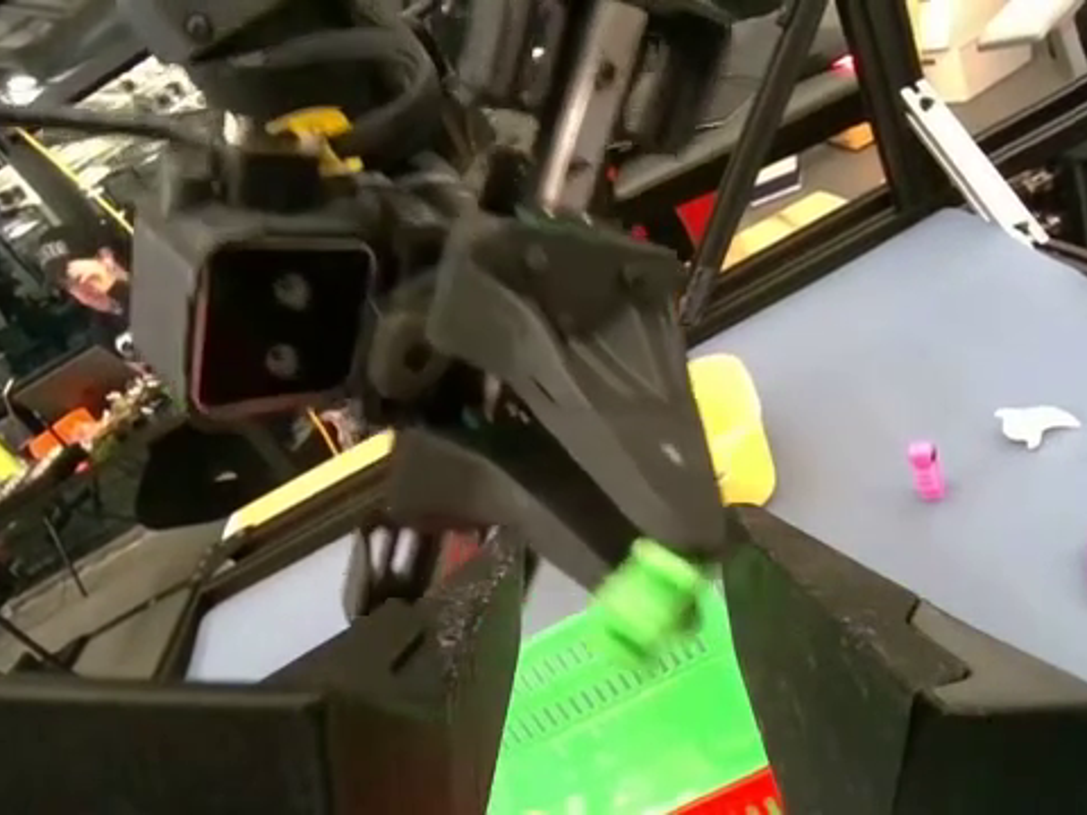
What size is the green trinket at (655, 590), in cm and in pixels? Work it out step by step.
Physical size ≈ 1.8 cm
Opposite edges: (617, 639), (684, 556)
Size in pixels = √((684 − 617)² + (639 − 556)²) = 107 px
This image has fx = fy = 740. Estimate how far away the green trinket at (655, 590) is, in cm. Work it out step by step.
Depth = focal length × physical size ÷ size in pixels = 740 × 1.8 ÷ 107 = 12.4 cm
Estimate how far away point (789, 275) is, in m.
0.617
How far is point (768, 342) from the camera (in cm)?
57.3
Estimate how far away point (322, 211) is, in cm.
17.0
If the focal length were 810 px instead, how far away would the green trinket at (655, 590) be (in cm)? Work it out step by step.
Depth = focal length × physical size ÷ size in pixels = 810 × 1.8 ÷ 107 = 13.6 cm
